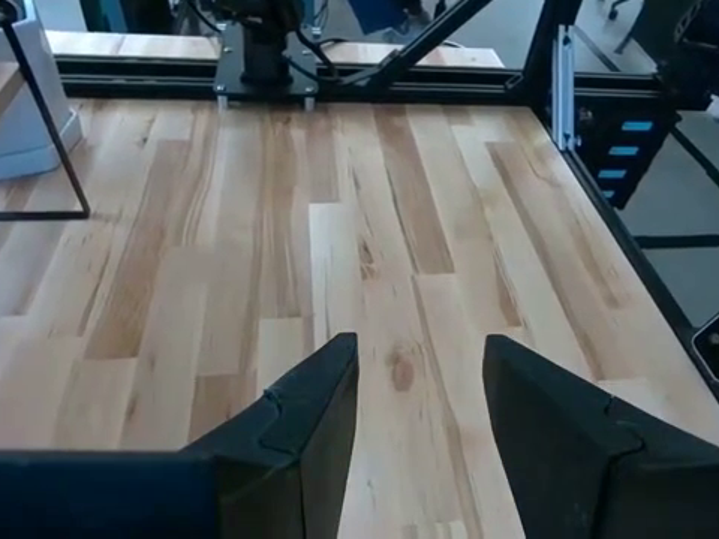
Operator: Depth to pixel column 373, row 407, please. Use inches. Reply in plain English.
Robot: From the viewpoint of this photo, pixel column 373, row 407 is 13.9 inches away.
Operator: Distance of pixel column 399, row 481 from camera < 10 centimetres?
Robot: No.
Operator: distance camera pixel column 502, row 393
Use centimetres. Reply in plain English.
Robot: From where the picture was taken, pixel column 502, row 393 is about 9.1 centimetres away.
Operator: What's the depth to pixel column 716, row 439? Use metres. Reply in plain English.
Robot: In camera coordinates, pixel column 716, row 439 has a depth of 0.347 metres.
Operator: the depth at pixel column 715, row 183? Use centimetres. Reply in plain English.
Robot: Pixel column 715, row 183 is at a depth of 211.4 centimetres.
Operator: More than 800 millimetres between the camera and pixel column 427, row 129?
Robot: No.
